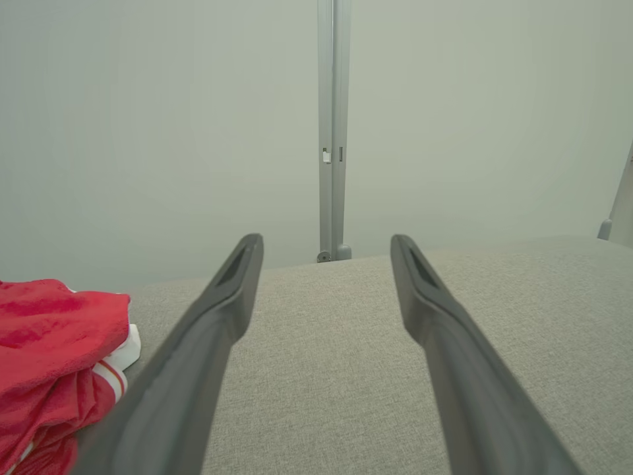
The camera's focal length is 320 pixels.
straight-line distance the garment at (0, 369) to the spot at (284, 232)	25.0 in
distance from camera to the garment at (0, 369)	7.1 in
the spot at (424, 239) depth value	35.9 in
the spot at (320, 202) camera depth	31.3 in
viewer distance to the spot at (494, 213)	37.0 in
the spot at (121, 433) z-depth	2.0 in
